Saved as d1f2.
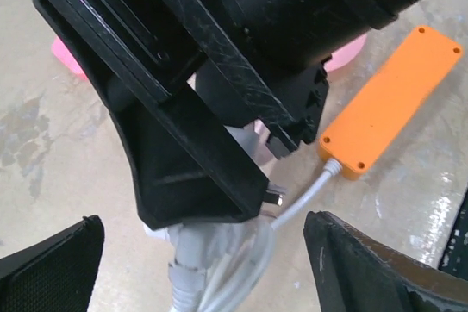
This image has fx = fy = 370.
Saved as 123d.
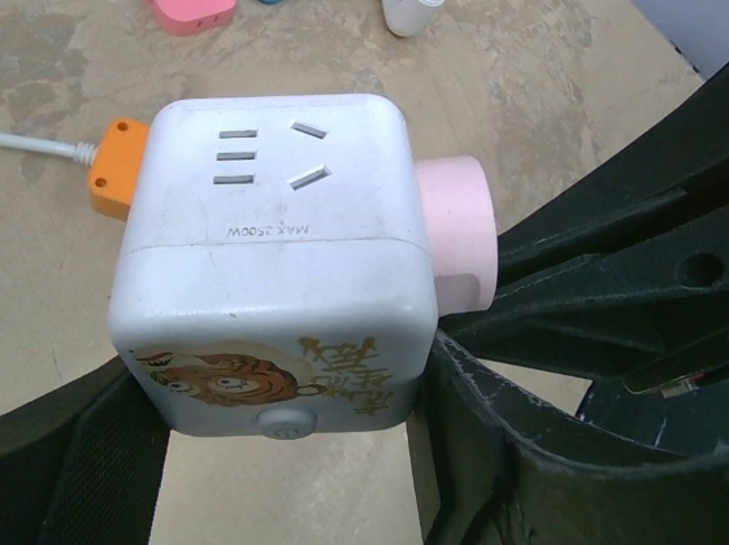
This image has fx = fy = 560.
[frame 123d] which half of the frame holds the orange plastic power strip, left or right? left
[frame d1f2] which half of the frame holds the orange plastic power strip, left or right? right
